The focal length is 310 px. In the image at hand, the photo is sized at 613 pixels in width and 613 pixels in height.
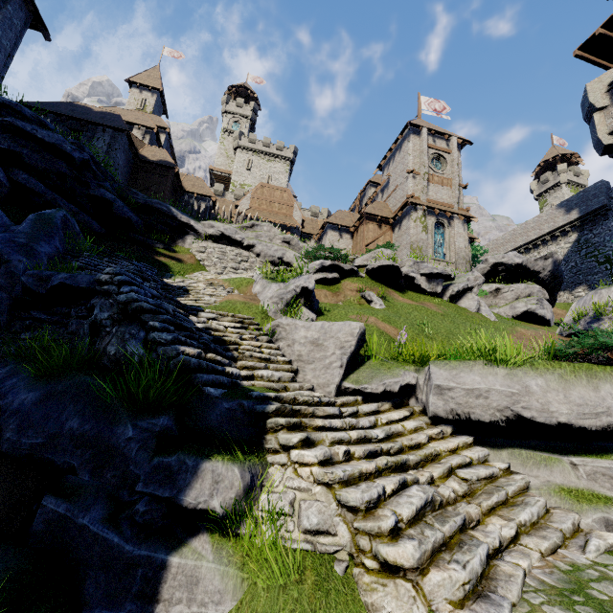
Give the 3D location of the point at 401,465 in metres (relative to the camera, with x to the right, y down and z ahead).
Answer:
(1.41, 2.37, 4.55)

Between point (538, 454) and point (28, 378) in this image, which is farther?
point (538, 454)

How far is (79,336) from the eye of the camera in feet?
17.9

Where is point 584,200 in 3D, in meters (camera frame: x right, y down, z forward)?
(26.01, -9.90, 28.66)

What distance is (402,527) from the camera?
10.5ft

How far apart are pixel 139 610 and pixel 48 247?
9.20m

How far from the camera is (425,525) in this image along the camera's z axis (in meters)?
3.33

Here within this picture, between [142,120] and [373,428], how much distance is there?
36.8 meters

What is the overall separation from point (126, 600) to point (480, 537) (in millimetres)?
3790

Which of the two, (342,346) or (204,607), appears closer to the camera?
(204,607)

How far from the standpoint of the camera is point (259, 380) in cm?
609

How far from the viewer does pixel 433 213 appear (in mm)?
28312

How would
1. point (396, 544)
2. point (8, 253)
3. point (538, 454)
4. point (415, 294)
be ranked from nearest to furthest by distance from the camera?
point (396, 544)
point (538, 454)
point (8, 253)
point (415, 294)

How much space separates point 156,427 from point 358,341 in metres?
4.60

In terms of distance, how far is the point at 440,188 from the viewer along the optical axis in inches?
1153

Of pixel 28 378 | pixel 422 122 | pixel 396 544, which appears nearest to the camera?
pixel 396 544

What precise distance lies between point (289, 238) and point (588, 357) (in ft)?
60.0

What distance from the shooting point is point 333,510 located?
3344mm

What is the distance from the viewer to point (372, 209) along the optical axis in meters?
30.5

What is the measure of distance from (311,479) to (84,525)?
105 inches

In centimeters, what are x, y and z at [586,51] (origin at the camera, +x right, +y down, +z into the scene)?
(1975, -1800, 2161)

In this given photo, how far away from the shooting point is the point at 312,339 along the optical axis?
7.46 m

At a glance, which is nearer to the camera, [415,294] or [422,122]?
[415,294]
